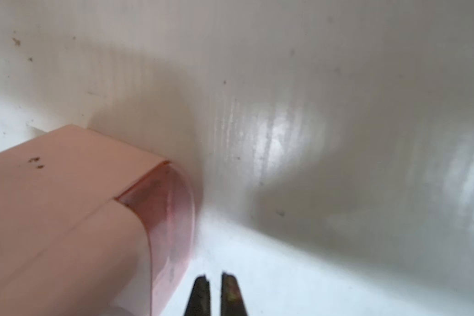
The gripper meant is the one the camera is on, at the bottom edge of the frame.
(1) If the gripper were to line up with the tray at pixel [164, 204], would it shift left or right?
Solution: Left, that's it.
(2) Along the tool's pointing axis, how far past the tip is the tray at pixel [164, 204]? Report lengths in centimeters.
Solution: About 1.9 centimeters.
